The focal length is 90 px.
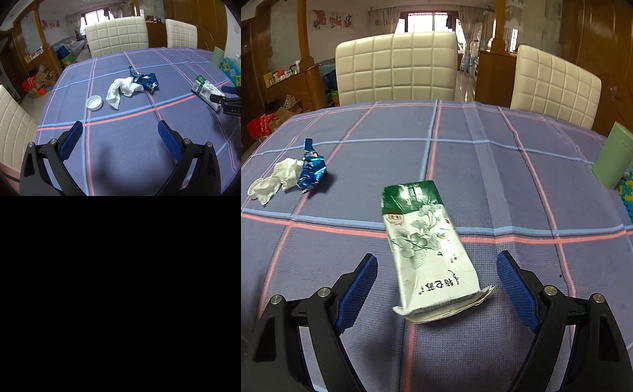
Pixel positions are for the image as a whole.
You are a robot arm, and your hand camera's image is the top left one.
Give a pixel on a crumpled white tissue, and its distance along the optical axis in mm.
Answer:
(122,90), 218 mm

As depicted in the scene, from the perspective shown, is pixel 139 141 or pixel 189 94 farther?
pixel 189 94

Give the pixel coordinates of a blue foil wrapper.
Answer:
(145,80)

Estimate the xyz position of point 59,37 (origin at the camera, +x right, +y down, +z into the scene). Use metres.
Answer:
(-2.756, -2.711, 2.934)

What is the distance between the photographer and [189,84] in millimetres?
222

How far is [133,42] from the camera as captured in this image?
0.523 meters

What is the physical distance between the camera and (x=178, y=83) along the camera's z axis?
0.229m

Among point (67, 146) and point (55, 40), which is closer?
point (67, 146)

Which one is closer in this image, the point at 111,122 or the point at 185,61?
the point at 111,122

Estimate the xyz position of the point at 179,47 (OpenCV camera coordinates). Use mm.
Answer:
(508, -426, 589)

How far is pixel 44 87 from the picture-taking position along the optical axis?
166.9 centimetres

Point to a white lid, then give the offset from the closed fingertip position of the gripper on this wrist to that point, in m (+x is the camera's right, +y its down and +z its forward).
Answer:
[94, 103], offset (-0.060, -0.019, 0.081)

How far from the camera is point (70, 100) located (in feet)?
0.793

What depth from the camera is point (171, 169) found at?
0.322 ft

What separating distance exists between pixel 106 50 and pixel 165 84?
0.453 metres

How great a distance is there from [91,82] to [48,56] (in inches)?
80.16

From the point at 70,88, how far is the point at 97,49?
360 mm

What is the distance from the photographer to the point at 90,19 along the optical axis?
382.8 cm

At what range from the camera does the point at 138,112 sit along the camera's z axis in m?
0.188

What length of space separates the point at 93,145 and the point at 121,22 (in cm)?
62.4
